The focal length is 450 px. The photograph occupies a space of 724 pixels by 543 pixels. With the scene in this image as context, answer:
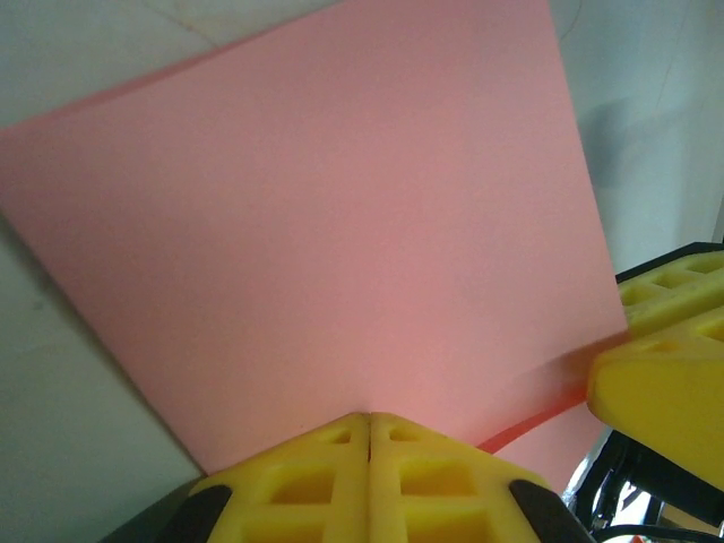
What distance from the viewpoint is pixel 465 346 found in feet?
0.340

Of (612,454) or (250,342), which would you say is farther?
(612,454)

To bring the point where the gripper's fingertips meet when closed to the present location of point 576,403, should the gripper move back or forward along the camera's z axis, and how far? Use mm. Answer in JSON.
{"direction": "forward", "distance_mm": 30}

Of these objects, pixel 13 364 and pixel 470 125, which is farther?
pixel 470 125

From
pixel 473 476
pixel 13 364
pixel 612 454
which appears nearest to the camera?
pixel 13 364

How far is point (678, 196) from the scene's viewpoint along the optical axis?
287 millimetres

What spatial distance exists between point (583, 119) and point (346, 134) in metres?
0.105

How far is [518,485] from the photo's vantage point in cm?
6.3

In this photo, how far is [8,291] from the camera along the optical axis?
0.147 ft

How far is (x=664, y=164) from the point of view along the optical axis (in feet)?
0.775

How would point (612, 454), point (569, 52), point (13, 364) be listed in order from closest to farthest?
point (13, 364) → point (569, 52) → point (612, 454)

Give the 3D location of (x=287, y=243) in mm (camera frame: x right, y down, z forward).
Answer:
(-12, -4, 69)

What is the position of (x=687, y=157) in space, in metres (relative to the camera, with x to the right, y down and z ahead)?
(0.204, -0.071, 0.277)

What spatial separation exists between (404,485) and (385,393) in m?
0.023

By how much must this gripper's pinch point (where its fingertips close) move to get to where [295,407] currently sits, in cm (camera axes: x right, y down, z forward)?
(-1.3, -1.1, -1.6)

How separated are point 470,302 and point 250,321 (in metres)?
0.055

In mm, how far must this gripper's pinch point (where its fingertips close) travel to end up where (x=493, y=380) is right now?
36

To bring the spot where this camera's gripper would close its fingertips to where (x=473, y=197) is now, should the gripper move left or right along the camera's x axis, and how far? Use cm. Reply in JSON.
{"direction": "right", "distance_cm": 2.2}

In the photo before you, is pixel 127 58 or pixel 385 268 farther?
pixel 385 268

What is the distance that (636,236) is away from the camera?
0.756ft

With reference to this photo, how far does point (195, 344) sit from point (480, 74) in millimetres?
74

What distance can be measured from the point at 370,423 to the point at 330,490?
0.051 ft

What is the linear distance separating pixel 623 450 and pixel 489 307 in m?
0.302

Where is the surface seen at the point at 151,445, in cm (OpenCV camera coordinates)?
(-2.9, 2.4, 6.1)

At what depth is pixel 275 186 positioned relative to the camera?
6.5 cm

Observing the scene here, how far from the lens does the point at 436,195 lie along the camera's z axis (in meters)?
0.089

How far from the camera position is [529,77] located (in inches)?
3.92
